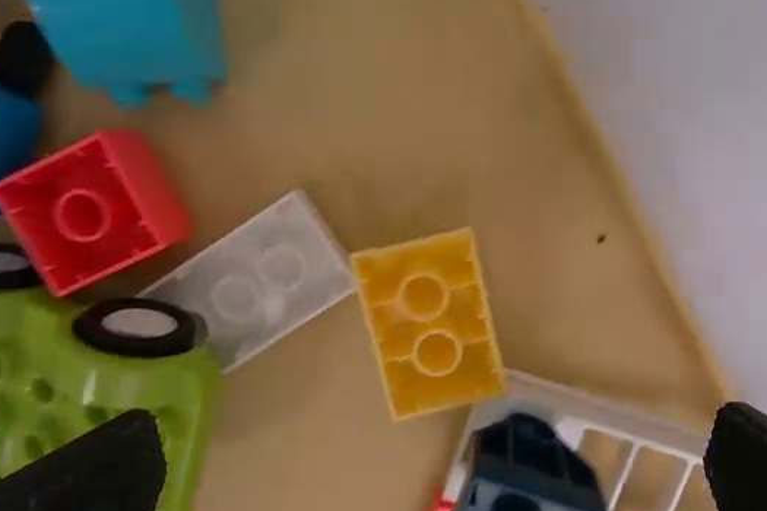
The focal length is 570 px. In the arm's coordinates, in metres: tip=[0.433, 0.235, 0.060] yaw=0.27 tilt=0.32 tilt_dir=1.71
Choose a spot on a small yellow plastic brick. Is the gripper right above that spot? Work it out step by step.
Small yellow plastic brick: pixel (430, 323)
Spot straight below the gripper: (428, 335)
Gap right in the image ~ 0.000 m
Gap up in the image ~ 0.003 m
Image right, in the arm's axes = (cos(yaw), sin(yaw)) = (cos(0.27), sin(0.27)) = (0.964, 0.267)
Image up, in the arm's axes = (-sin(yaw), cos(yaw)) = (-0.267, 0.964)
Move = gap right * image right + gap up * image up = 0.000 * (0.964, 0.267) + 0.003 * (-0.267, 0.964) = (-0.001, 0.003) m
Target = tip + move = (0.433, 0.235) + (-0.001, 0.003) = (0.432, 0.238) m
Distance to move = sqrt((-0.001)**2 + 0.003**2) = 0.003 m
Lined up (within 0.02 m)? 0.003 < 0.02, so yes
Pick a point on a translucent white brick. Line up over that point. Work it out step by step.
Translucent white brick: pixel (257, 276)
Spot straight below the gripper: (428, 335)
Gap right in the image ~ -0.047 m
Gap up in the image ~ 0.014 m
Image right, in the arm's axes = (cos(yaw), sin(yaw)) = (cos(0.27), sin(0.27)) = (0.964, 0.267)
Image up, in the arm's axes = (-sin(yaw), cos(yaw)) = (-0.267, 0.964)
Move = gap right * image right + gap up * image up = -0.047 * (0.964, 0.267) + 0.014 * (-0.267, 0.964) = (-0.049, 0.001) m
Target = tip + move = (0.433, 0.235) + (-0.049, 0.001) = (0.384, 0.236) m
Distance to move = sqrt((-0.049)**2 + 0.001**2) = 0.049 m
Lined up before the move (within 0.02 m)? 0.049 >= 0.02, so no
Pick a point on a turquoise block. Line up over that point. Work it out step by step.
Turquoise block: pixel (132, 15)
Spot straight below the gripper: (428, 335)
Gap right in the image ~ -0.065 m
Gap up in the image ~ 0.078 m
Image right, in the arm's axes = (cos(yaw), sin(yaw)) = (cos(0.27), sin(0.27)) = (0.964, 0.267)
Image up, in the arm's axes = (-sin(yaw), cos(yaw)) = (-0.267, 0.964)
Move = gap right * image right + gap up * image up = -0.065 * (0.964, 0.267) + 0.078 * (-0.267, 0.964) = (-0.083, 0.058) m
Target = tip + move = (0.433, 0.235) + (-0.083, 0.058) = (0.350, 0.293) m
Distance to move = sqrt((-0.083)**2 + 0.058**2) = 0.101 m
Lined up before the move (within 0.02 m)? 0.101 >= 0.02, so no
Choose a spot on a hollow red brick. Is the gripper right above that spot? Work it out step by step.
Hollow red brick: pixel (94, 212)
Spot straight below the gripper: (428, 335)
Gap right in the image ~ -0.087 m
Gap up in the image ~ 0.033 m
Image right, in the arm's axes = (cos(yaw), sin(yaw)) = (cos(0.27), sin(0.27)) = (0.964, 0.267)
Image up, in the arm's axes = (-sin(yaw), cos(yaw)) = (-0.267, 0.964)
Move = gap right * image right + gap up * image up = -0.087 * (0.964, 0.267) + 0.033 * (-0.267, 0.964) = (-0.093, 0.009) m
Target = tip + move = (0.433, 0.235) + (-0.093, 0.009) = (0.340, 0.244) m
Distance to move = sqrt((-0.093)**2 + 0.009**2) = 0.093 m
Lined up (within 0.02 m)? 0.093 >= 0.02, so no
